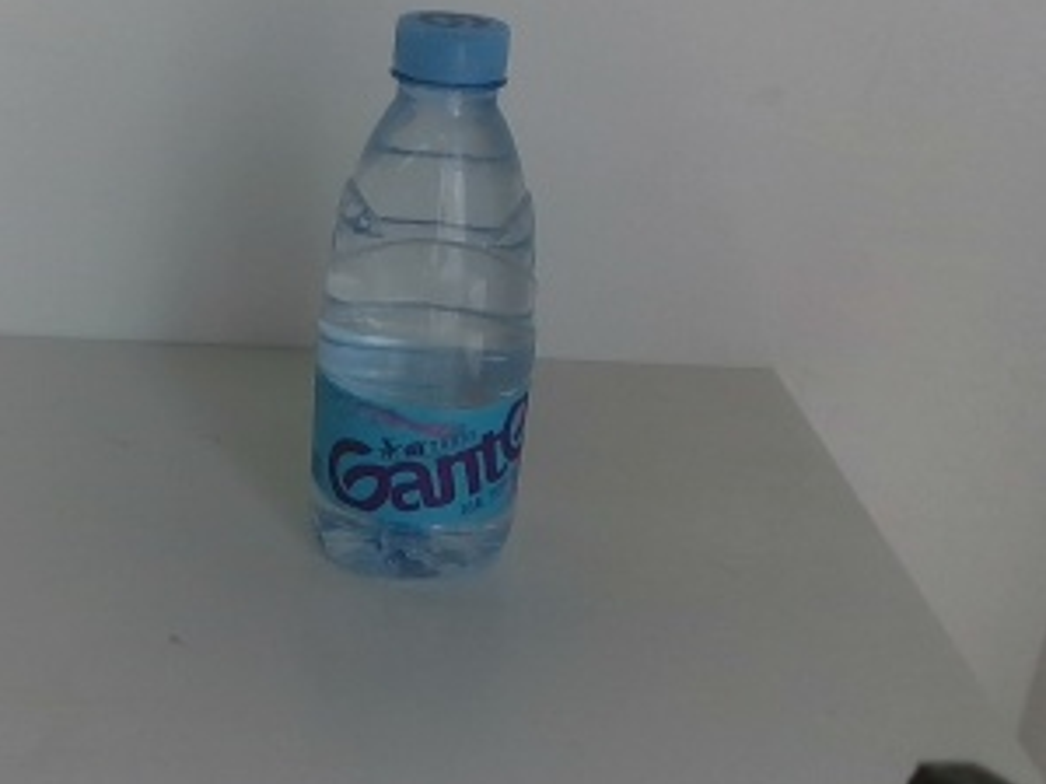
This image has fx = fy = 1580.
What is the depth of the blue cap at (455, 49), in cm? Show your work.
Actual size: about 3.3 cm
Edge pixels: (397, 49), (509, 49)
Size in the image = 509 - 397 = 112 px
Distance from the camera = focal length * actual size / size in the image = 1580 * 3.3 / 112 = 46.6 cm
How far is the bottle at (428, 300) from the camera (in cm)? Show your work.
Actual size: about 17.2 cm
Edge pixels: (412, 577), (445, 11)
Size in the image = sqrt((445 - 412)^2 + (577 - 11)^2) = 567 px
Distance from the camera = focal length * actual size / size in the image = 1580 * 17.2 / 567 = 47.9 cm
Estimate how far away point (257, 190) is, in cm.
63.5
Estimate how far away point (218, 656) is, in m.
0.462
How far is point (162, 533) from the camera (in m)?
0.521
